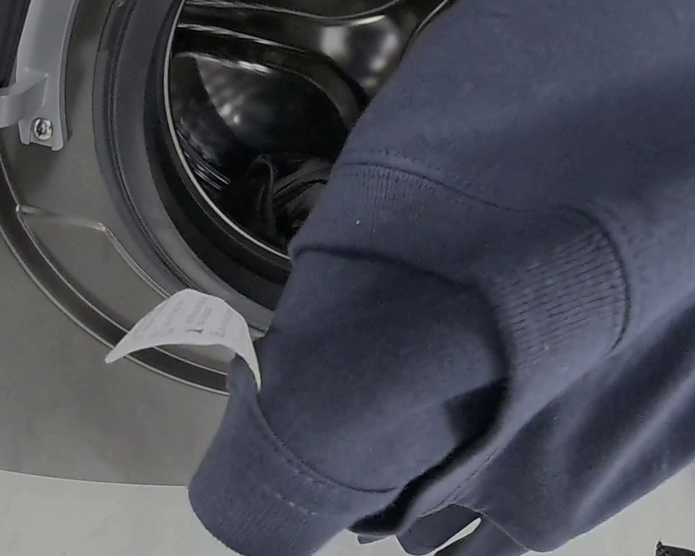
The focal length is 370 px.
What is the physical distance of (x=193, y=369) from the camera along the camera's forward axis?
27.9 centimetres

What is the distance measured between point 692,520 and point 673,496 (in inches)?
6.86

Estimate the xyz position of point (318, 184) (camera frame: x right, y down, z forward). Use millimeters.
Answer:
(-30, -89, 370)

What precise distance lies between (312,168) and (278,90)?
13.3 cm

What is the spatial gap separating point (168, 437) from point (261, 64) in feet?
1.286

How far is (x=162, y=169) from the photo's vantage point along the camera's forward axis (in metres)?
0.227

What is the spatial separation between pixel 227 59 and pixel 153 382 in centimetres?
34.1

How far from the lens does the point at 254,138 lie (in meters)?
0.472

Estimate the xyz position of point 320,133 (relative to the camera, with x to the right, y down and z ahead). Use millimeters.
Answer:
(-39, -177, 471)

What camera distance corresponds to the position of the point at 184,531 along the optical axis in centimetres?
38.4

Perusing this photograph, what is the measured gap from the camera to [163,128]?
0.224m

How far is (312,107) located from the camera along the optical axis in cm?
45.0

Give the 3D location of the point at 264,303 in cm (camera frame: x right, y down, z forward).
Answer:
(-5.7, 1.6, 26.4)

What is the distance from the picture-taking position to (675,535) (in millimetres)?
758

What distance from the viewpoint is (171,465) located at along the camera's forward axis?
14.69 inches

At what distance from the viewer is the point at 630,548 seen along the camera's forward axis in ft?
2.080

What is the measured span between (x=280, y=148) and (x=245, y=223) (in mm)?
172
